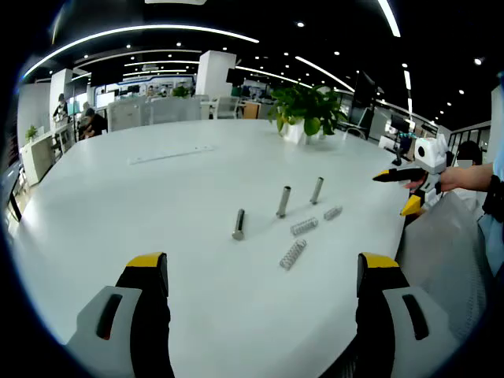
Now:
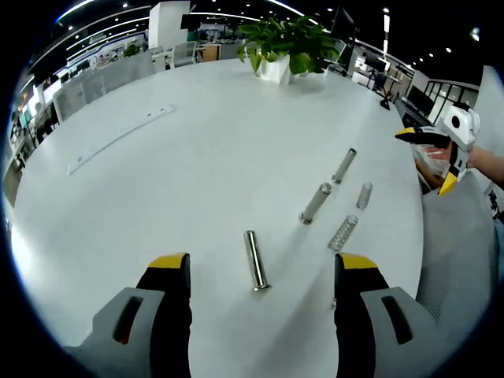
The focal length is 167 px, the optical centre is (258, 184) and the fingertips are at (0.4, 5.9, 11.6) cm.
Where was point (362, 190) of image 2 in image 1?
[331, 209]
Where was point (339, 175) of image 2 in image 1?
[314, 198]
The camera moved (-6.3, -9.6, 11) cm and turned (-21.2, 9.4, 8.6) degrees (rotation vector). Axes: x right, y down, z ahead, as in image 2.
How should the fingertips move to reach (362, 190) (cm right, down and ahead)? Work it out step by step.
Match in image 1: (331, 209)
Lens distortion: too large to triangulate
Depth by eye ≈ 21.5 cm
Right of the camera ≈ 15.6 cm
Down from the camera ≈ 1.0 cm
From the fingertips = (right, down, depth) − fingertips = (15.6, 1.0, 21.5) − (0.4, 5.9, 11.6) = (15.2, -4.9, 9.9) cm
Between the fingers? no
